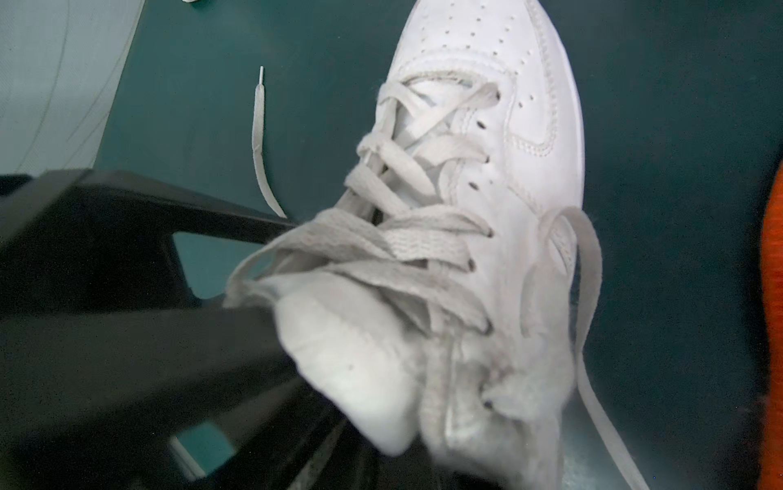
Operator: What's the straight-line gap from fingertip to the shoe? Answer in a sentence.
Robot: The gap between the jaw tips and the shoe is about 7.8 cm.
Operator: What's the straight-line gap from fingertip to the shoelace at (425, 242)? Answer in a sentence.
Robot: The gap between the jaw tips and the shoelace at (425, 242) is about 5.6 cm.
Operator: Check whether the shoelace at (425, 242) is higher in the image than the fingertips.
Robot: Yes.
